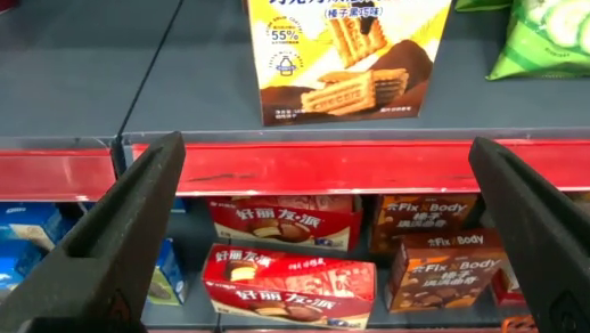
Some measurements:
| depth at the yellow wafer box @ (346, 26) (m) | 0.214 |
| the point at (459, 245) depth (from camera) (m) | 0.488 |
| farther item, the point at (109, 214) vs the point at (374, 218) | point at (374, 218) |
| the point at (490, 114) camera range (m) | 0.283 |
